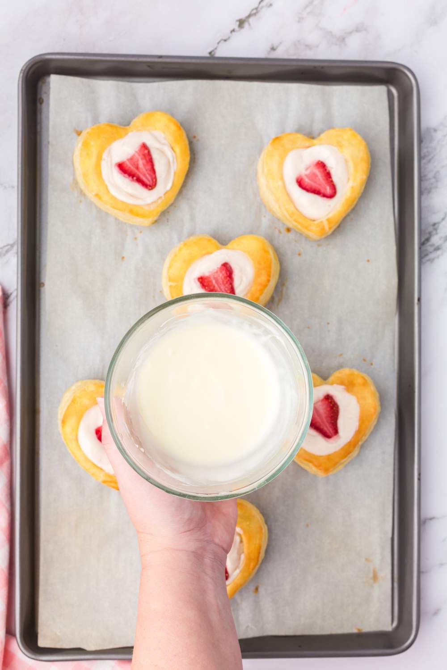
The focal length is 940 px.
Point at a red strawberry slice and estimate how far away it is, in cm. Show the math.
Position in the image: (139, 167)
Endpoints: (132, 153), (151, 190)
Apparent size = sqrt((151 - 132)^2 + (190 - 153)^2) = 42 px
Physical size ≈ 2.9 cm
Depth = focal length * physical size / apparent size = 940 * 2.9 / 42 = 64.9 cm
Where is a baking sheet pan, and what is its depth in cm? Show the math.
Position in the image: (405, 322)
Endpoints: (185, 60), (293, 655)
Apparent size = sqrt((293 - 185)^2 + (655 - 60)^2) = 605 px
Physical size ≈ 44.4 cm
Depth = focal length * physical size / apparent size = 940 * 44.4 / 605 = 69.0 cm
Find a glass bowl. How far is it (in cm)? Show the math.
Position in the image: (287, 399)
Endpoints: (104, 403), (311, 391)
Apparent size = sqrt((311 - 104)^2 + (403 - 391)^2) = 207 px
Physical size ≈ 12.7 cm
Depth = focal length * physical size / apparent size = 940 * 12.7 / 207 = 57.7 cm
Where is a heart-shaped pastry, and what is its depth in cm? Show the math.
Position in the image: (222, 267)
Endpoints: (163, 269), (279, 267)
Apparent size = sqrt((279 - 163)^2 + (269 - 267)^2) = 116 px
Physical size ≈ 8.3 cm
Depth = focal length * physical size / apparent size = 940 * 8.3 / 116 = 67.3 cm
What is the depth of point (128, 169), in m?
0.668
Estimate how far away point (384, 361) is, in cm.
69.3
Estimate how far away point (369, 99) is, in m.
0.694
